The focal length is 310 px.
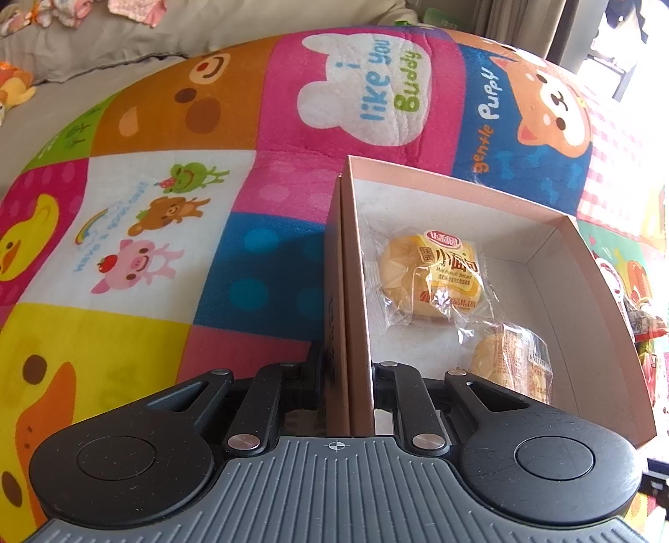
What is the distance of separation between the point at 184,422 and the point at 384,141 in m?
0.29

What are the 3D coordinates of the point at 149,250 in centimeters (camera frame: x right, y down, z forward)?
(-13.2, -1.7, 19.1)

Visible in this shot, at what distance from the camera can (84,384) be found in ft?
0.40

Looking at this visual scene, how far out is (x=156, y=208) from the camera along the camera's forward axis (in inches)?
8.90

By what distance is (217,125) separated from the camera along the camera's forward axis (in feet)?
0.84

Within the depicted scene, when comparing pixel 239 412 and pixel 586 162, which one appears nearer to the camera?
pixel 239 412

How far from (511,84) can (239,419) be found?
385mm

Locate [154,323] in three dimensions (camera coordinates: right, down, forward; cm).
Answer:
(-10.4, 2.8, 15.5)

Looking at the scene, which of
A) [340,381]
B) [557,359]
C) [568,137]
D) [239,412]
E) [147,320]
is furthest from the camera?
[568,137]

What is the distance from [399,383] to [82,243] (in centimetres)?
26.9

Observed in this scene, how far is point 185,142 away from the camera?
25.7 centimetres

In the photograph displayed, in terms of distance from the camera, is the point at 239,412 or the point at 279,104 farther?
the point at 279,104

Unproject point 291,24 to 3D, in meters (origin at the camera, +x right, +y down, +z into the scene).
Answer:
(-0.122, -0.677, 0.635)

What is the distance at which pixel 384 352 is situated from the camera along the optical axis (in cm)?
15.8

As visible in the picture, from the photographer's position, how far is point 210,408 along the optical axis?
0.229ft

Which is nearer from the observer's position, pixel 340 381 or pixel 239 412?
pixel 239 412

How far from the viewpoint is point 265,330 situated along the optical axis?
0.16m

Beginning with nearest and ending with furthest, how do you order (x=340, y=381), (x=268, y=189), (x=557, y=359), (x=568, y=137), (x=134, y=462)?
1. (x=134, y=462)
2. (x=340, y=381)
3. (x=557, y=359)
4. (x=268, y=189)
5. (x=568, y=137)

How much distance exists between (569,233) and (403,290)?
0.480ft

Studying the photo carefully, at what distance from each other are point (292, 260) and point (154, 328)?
9.5 centimetres

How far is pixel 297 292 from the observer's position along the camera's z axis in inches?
7.16

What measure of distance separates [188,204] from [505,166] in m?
0.32

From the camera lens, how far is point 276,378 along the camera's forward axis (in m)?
0.09
